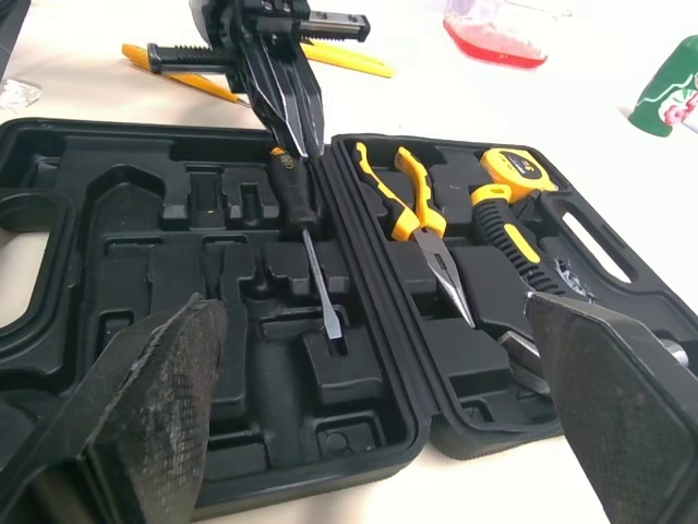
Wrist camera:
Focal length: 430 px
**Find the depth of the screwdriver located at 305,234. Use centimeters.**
Looks like 24.5 centimeters.

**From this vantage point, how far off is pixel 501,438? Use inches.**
Approximately 6.8 inches.

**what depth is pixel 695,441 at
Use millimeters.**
Estimated at 53 millimeters.

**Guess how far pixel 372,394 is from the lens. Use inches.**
Pixel 372,394 sits about 7.3 inches away.

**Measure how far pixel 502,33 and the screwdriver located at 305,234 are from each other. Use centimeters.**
Straight line: 54.6 centimeters.

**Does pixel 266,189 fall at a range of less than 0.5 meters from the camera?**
yes

